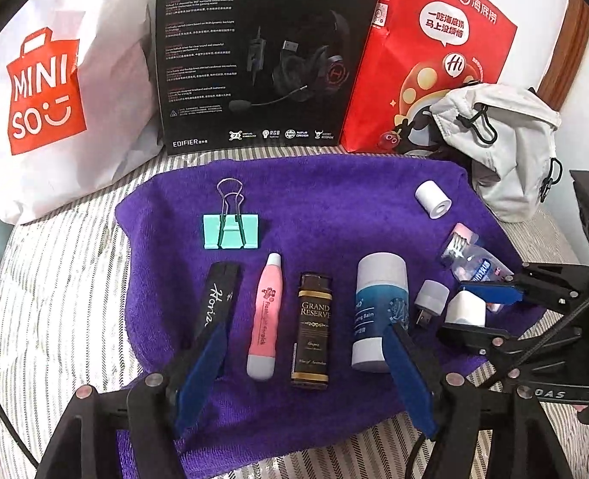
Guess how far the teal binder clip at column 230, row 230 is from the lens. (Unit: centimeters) 19.3
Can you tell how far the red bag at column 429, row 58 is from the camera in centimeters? 21.4
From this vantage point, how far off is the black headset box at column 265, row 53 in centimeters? 20.9
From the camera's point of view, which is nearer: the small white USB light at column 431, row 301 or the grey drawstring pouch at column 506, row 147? small white USB light
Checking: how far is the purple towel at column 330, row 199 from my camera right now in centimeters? 24.5
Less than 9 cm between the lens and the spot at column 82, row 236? Nope
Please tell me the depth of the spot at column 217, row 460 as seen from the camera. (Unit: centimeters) 8.6
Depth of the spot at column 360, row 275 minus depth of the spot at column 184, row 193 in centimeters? -2.9
